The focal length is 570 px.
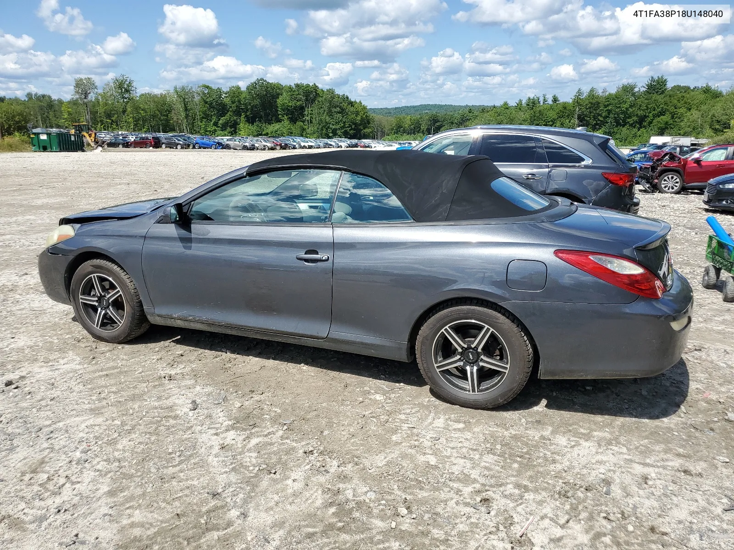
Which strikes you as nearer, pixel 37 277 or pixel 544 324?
pixel 544 324

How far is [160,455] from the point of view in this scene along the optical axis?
3.22m

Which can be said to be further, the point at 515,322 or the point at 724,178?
the point at 724,178

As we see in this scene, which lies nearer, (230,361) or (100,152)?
(230,361)

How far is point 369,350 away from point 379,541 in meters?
1.51

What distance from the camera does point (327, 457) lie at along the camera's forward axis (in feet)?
10.5

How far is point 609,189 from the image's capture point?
755cm

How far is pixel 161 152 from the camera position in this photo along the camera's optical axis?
159 feet

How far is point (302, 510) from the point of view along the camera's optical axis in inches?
109

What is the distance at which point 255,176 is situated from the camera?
4332 millimetres

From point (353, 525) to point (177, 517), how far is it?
2.77 ft

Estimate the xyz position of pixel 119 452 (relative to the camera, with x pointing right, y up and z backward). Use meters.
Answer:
(-1.41, -1.01, -3.24)

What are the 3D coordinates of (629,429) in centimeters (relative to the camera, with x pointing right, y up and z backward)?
(161, -95, -349)

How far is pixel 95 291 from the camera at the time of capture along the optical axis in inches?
189

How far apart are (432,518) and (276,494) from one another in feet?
2.59

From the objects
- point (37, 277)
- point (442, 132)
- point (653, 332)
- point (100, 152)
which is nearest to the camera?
point (653, 332)

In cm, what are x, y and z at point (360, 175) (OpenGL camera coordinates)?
(-4, 69, -399)

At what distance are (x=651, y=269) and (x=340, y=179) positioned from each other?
2096 millimetres

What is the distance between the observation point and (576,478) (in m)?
3.00

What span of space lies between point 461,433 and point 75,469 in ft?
7.17

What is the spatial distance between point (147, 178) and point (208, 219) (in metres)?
18.5

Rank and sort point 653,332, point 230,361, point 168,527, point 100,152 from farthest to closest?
point 100,152
point 230,361
point 653,332
point 168,527

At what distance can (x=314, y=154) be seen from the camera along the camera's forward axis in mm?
4391
